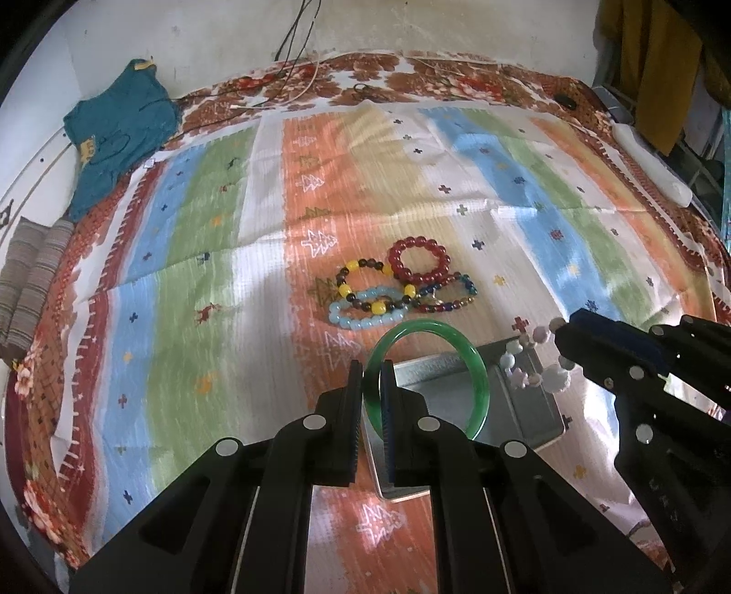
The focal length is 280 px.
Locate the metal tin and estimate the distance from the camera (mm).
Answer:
[525, 407], 194 mm

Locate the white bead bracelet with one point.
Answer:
[539,361]

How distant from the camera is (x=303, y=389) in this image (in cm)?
23.6

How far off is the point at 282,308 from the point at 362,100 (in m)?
0.59

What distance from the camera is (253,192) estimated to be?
0.38m

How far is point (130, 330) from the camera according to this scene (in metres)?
0.26

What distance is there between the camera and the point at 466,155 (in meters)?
0.44

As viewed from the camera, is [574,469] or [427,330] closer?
[427,330]

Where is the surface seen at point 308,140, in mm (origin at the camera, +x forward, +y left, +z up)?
(455, 116, 302)

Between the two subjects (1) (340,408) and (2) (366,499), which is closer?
(1) (340,408)

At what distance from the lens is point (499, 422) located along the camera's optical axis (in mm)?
207

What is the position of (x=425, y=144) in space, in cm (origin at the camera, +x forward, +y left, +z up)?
(44.9, -10.0, 28.6)

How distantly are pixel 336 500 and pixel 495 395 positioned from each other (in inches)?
6.44

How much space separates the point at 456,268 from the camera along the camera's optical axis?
31.3 cm

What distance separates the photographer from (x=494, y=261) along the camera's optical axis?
1.035 feet

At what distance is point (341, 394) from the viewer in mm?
100

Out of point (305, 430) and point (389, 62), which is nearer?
point (305, 430)

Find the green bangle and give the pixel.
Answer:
[475, 366]

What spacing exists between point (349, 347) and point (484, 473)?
0.21 metres

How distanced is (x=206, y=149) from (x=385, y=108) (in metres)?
0.42
